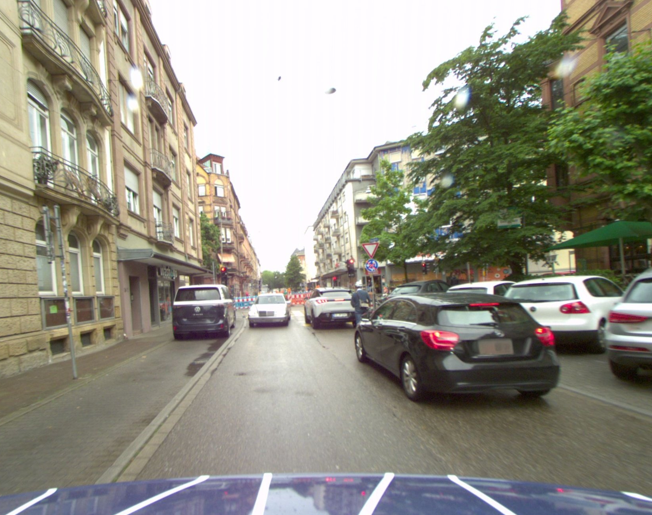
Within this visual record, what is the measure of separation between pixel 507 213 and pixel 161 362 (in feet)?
50.6

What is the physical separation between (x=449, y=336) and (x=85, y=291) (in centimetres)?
1043

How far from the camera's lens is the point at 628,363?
533 cm

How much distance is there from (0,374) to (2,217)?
329cm

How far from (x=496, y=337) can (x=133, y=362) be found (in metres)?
7.90

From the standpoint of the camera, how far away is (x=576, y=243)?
15.7m

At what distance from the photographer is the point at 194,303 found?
1171cm

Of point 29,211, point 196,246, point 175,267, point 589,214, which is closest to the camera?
point 29,211

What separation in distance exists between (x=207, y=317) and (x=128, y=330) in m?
3.57

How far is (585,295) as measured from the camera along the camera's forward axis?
7730 mm

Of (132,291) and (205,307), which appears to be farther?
(132,291)

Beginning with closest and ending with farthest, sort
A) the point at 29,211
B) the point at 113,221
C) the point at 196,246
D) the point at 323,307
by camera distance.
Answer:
the point at 29,211 → the point at 113,221 → the point at 323,307 → the point at 196,246

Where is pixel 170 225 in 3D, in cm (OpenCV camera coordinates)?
(-886, -180, 1918)

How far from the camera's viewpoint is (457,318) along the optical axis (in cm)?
457

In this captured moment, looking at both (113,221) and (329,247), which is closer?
(113,221)

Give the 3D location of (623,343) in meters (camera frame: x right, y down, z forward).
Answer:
(3.81, 1.17, 5.35)

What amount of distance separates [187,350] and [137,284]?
15.9 ft

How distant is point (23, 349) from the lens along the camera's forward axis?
21.9 feet

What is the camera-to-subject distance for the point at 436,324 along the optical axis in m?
4.71

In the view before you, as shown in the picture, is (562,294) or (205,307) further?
(205,307)

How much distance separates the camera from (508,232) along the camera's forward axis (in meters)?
17.8

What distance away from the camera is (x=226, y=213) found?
2031 inches

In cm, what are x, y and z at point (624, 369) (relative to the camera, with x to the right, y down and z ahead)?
(379, 149, 527)
